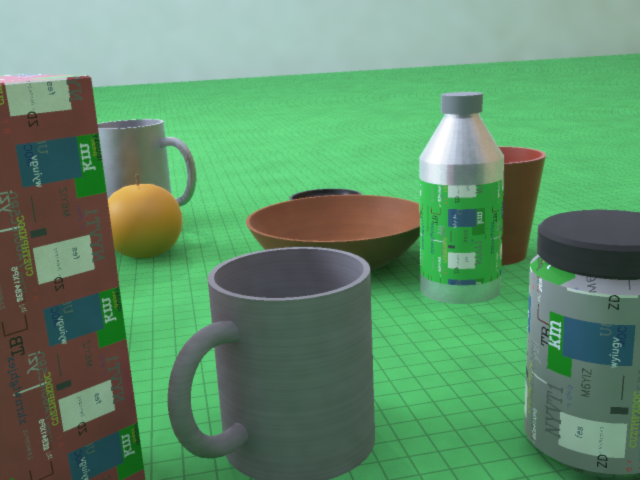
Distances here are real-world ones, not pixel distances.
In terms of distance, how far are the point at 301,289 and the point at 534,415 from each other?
133mm

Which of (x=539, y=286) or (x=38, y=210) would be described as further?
(x=539, y=286)

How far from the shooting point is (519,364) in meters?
0.436

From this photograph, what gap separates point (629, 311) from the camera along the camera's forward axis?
0.295 meters

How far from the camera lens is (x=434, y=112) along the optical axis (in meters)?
1.707

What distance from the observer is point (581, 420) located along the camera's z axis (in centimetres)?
31.5

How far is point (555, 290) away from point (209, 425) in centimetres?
19.5

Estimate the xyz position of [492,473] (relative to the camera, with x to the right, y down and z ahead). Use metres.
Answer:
(0.080, 0.109, 0.332)

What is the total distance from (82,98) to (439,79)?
257.6 cm

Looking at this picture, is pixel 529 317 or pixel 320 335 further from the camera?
pixel 529 317

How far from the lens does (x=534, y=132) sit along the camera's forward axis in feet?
4.361

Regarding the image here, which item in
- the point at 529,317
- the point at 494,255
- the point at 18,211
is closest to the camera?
the point at 18,211

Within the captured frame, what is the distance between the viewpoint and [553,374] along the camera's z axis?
32.1 centimetres

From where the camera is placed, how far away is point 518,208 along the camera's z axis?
0.595 m

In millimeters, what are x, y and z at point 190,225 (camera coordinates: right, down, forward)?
(-144, -16, 794)

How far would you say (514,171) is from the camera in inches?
22.79

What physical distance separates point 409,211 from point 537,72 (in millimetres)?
2395

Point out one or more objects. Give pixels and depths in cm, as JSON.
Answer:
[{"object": "bottle", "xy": [461, 206], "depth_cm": 51.2}]
